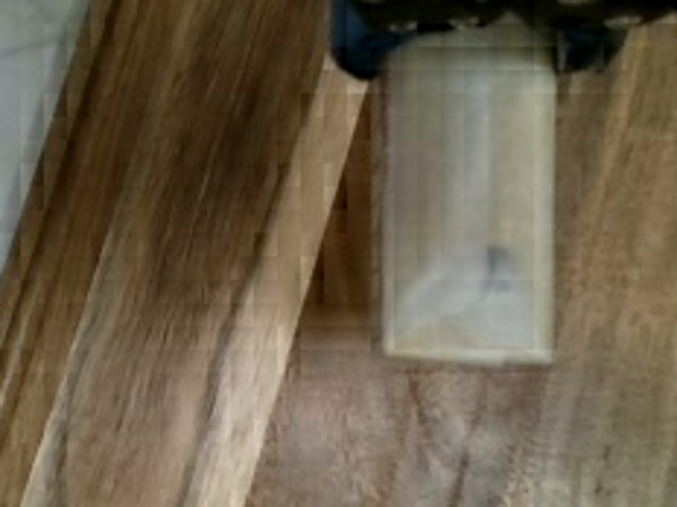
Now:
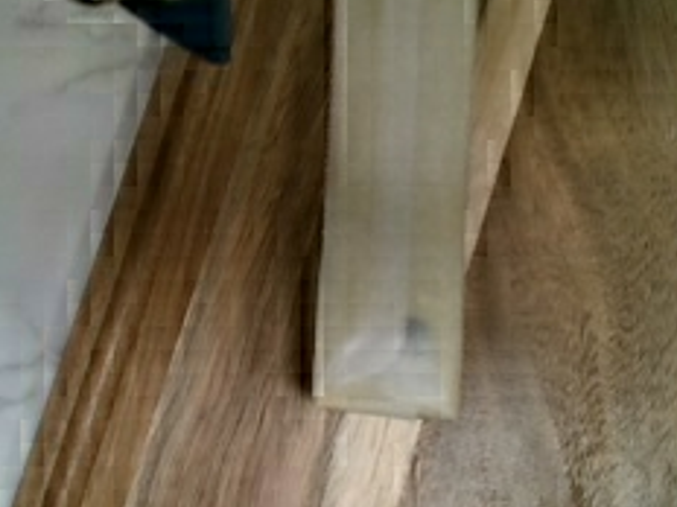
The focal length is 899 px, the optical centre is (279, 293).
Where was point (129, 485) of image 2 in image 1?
[56, 390]
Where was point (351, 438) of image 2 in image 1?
[238, 349]
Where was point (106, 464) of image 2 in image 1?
[36, 374]
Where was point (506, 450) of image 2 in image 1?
[360, 355]
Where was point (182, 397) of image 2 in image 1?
[99, 318]
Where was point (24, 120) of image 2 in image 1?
out of view
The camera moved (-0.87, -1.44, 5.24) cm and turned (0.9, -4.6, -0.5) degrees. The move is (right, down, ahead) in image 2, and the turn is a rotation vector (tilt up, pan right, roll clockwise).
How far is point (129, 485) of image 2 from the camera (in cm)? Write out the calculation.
In image 1: (56, 390)
Lens distortion: small
With the camera's turn undone = (56, 390) rotated by (-0.9, 4.6, 0.5) degrees = (130, 401)
Shift in y = 401 - 485 = -84 px
Pixels from centre = 401 - 293 = 108 px
Depth = (focal length × move down - pixels from centre × move ahead) / shift = (899 × (-1.44) - 108 × 5.24) / (-84) = (-1294.56 - 565.92) / (-84) = -1860.48 / (-84) = 22.1 cm
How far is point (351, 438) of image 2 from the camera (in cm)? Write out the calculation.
In image 1: (238, 349)
Lens distortion: small
With the camera's turn undone = (238, 349) rotated by (-0.9, 4.6, 0.5) degrees = (310, 363)
Shift in y = 363 - 438 = -75 px
Pixels from centre = 363 - 293 = 70 px
Depth = (focal length × move down - pixels from centre × move ahead) / shift = (899 × (-1.44) - 70 × 5.24) / (-75) = (-1294.56 - 366.8) / (-75) = -1661.36 / (-75) = 22.2 cm
